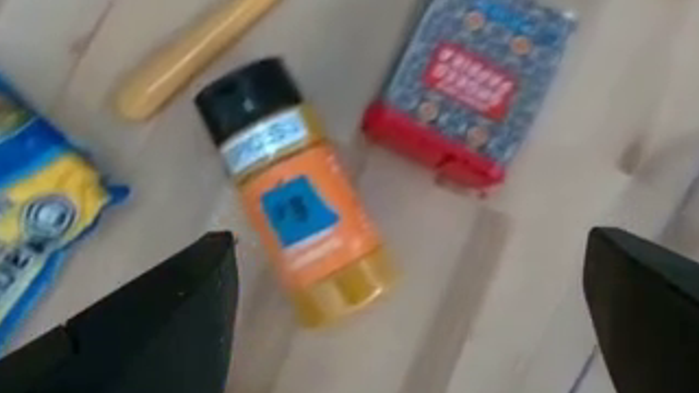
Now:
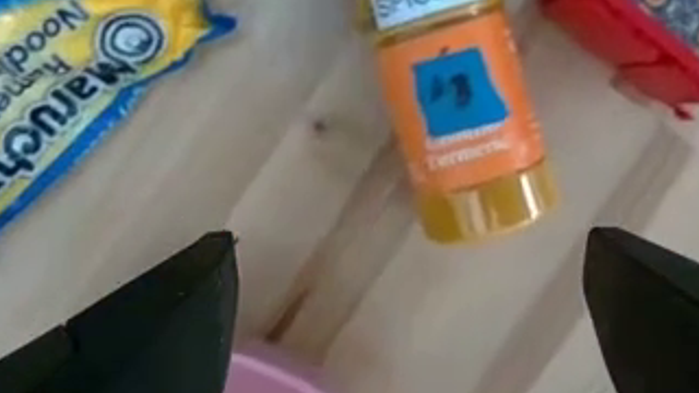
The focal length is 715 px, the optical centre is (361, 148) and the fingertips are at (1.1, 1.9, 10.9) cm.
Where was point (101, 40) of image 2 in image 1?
[27, 219]
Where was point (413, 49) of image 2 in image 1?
[259, 183]
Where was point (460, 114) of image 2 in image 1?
[302, 225]
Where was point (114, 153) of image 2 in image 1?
[49, 308]
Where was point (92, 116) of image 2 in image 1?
[29, 281]
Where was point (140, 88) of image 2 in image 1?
[64, 252]
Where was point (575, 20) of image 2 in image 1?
[388, 141]
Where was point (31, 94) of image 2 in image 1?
out of view
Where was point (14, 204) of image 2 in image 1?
out of view
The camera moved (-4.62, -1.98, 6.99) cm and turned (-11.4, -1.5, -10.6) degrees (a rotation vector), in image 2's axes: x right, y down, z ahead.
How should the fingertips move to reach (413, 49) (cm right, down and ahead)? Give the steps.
In image 1: (259, 183)
Lens distortion: small
With the camera's turn undone = (259, 183) rotated by (11.4, 1.5, 10.6) degrees = (285, 23)
Parallax in x = 285 - 413 = -128 px
Pixels from centre = 285 - 361 = -76 px
Depth = (focal length * move right - pixels from centre * move ahead) / parallax = (715 * (-4.62) - (-76) * 6.99) / (-128) = (-3303.3 - (-531.24)) / (-128) = -2772.06 / (-128) = 21.7 cm
Right of the camera = (x - centre x) * depth / focal length = (413 - 361) * 21.7 / 715 = 1.6 cm
Down from the camera = (y - centre y) * depth / focal length = (49 - 148) * 21.7 / 715 = -3.0 cm
Offset = (right, down, depth) - fingertips = (1.6, -3.0, 21.7) - (1.1, 1.9, 10.9) = (0.5, -4.9, 10.8) cm
Between the fingers? no
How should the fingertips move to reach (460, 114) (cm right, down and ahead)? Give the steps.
In image 1: (302, 225)
Lens distortion: small
With the camera's turn undone = (302, 225) rotated by (11.4, 1.5, 10.6) degrees = (321, 73)
Parallax in x = 321 - 460 = -139 px
Pixels from centre = 321 - 361 = -40 px
Depth = (focal length * move right - pixels from centre * move ahead) / parallax = (715 * (-4.62) - (-40) * 6.99) / (-139) = (-3303.3 - (-279.6)) / (-139) = -3023.7 / (-139) = 21.8 cm
Right of the camera = (x - centre x) * depth / focal length = (460 - 361) * 21.8 / 715 = 3.0 cm
Down from the camera = (y - centre y) * depth / focal length = (114 - 148) * 21.8 / 715 = -1.0 cm
Offset = (right, down, depth) - fingertips = (3.0, -1.0, 21.8) - (1.1, 1.9, 10.9) = (1.9, -2.9, 10.9) cm
Between the fingers? no
